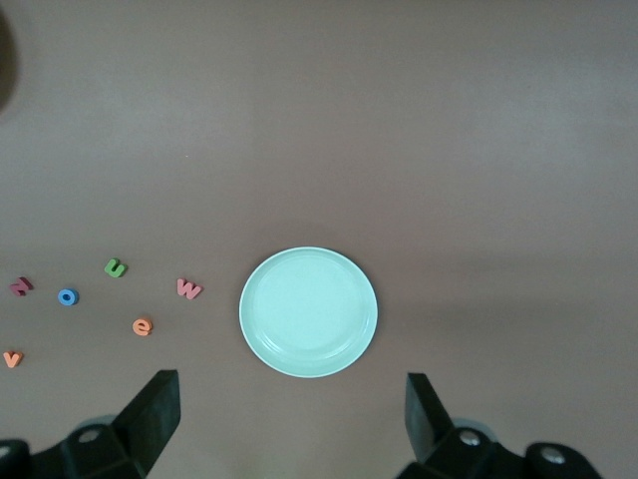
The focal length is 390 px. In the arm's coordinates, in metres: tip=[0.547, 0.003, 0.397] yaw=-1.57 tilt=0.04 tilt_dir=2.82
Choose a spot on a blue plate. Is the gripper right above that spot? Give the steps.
Blue plate: pixel (309, 301)
Going straight down, the gripper lands at: (314, 239)
Error right in the picture ~ -0.009 m
Error up in the picture ~ -0.092 m
Picture right, in the arm's axes = (cos(yaw), sin(yaw)) = (cos(-1.57), sin(-1.57)) = (0.001, -1.000)
Picture up, in the arm's axes = (-sin(yaw), cos(yaw)) = (1.000, 0.001)
Move = error right * picture right + error up * picture up = -0.009 * (0.001, -1.000) + (-0.092) * (1.000, 0.001) = (-0.092, 0.009) m
New position = tip + move = (0.547, 0.003) + (-0.092, 0.009) = (0.455, 0.012) m
Length of the move = sqrt((-0.092)**2 + 0.009**2) = 0.092 m
Lined up (within 0.02 m)? 0.092 >= 0.02, so no
